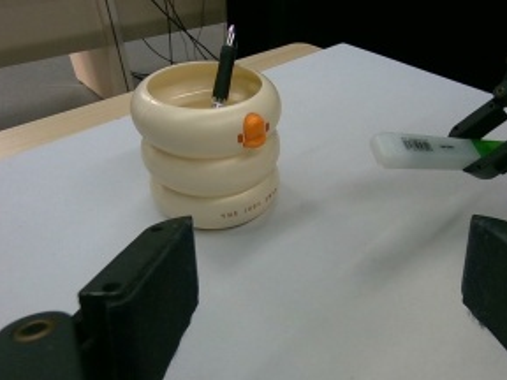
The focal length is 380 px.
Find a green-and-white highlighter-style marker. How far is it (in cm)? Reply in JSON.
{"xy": [404, 150], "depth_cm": 24.2}
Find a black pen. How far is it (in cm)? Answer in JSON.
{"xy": [222, 87], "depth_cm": 27.6}
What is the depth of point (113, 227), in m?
0.290
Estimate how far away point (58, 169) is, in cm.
34.2
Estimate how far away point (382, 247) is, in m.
0.289
